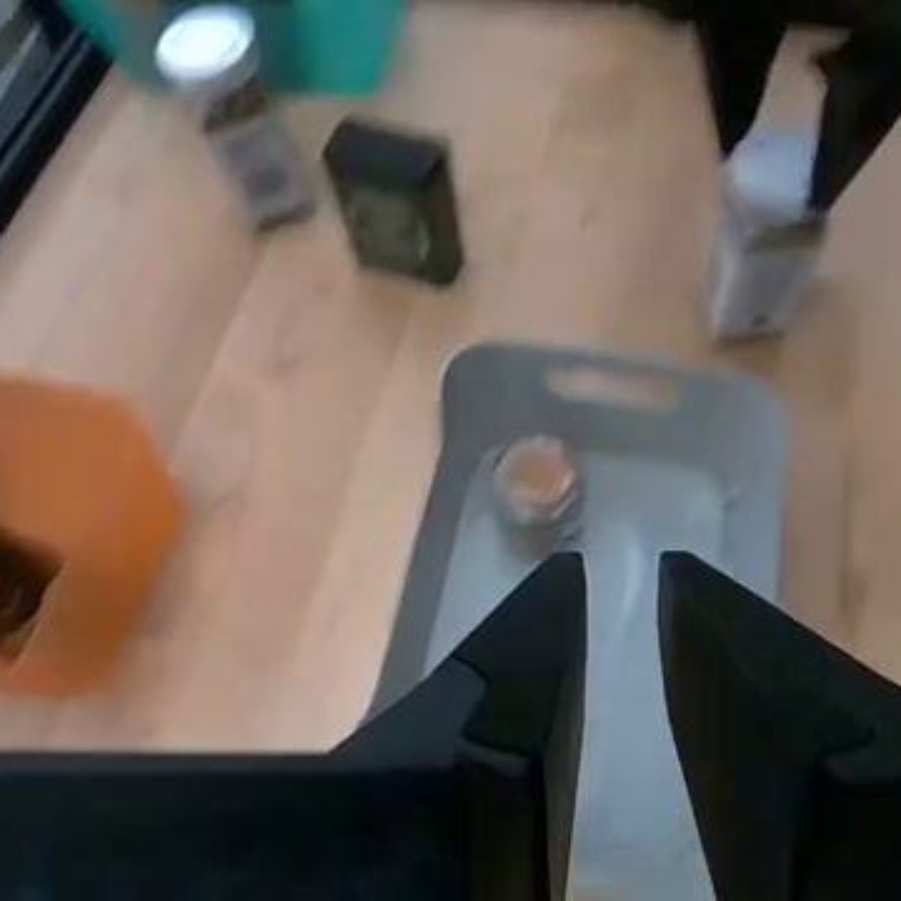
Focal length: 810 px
Query: Ignore everything else; how wide is the white-lidded spice jar near (x=769, y=223)? Roughly is fine.
Result: 2 inches
Query: Is the width of the white lid near (x=764, y=171) above 0.6 inches? Yes or no?
Result: yes
Query: Kindly provide the distance between the white-lidded spice jar near (x=769, y=223) and the white lid near (x=764, y=171). Roughly is fine.
Result: 1 inch
